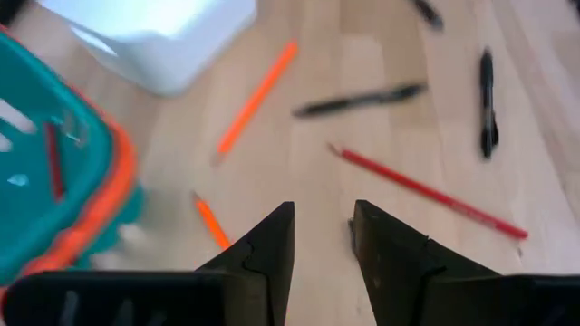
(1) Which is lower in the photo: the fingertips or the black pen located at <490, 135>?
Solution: In the photo, the fingertips appear lower than the black pen located at <490, 135>.
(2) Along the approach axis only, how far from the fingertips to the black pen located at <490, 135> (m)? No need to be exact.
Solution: 0.17 meters ahead.
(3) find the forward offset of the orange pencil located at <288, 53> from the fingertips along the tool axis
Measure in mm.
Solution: 262 millimeters.
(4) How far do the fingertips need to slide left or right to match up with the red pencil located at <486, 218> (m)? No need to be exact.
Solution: It comes to 0.15 meters right.
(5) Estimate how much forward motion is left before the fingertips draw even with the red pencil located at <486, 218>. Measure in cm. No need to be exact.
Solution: About 11 centimeters along the axis.
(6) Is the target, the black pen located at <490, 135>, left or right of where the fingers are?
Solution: From what I can see, right.
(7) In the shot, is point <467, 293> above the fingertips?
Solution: No.
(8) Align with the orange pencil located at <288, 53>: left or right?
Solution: Going by the photo, left.
